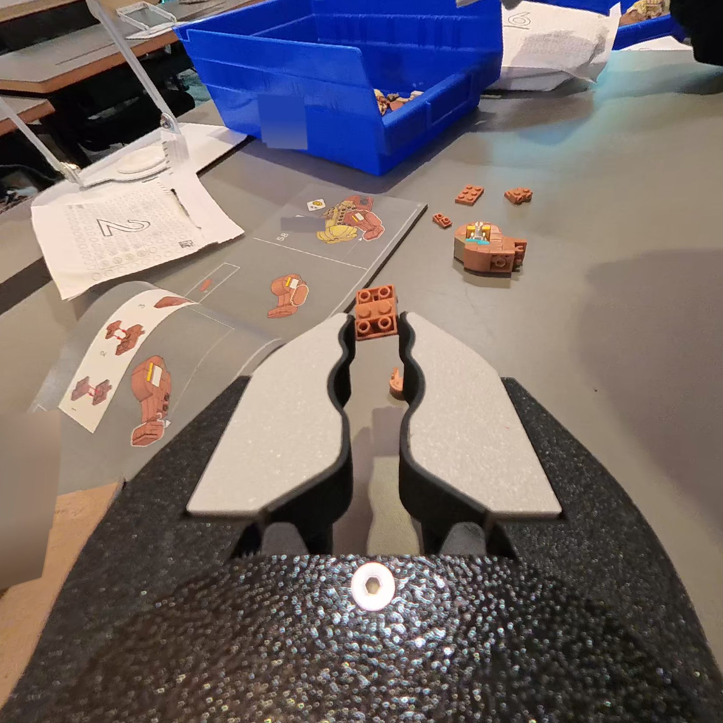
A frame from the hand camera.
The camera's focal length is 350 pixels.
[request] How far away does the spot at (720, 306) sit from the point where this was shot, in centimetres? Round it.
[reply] I'd estimate 19cm.
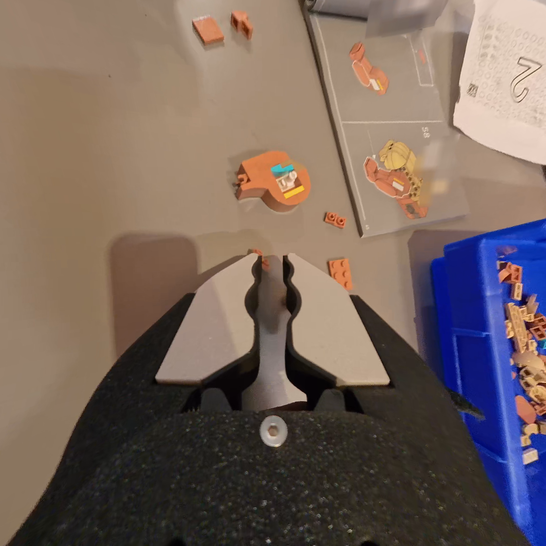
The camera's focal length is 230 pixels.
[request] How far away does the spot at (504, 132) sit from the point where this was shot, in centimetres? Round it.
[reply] I'd estimate 24cm.
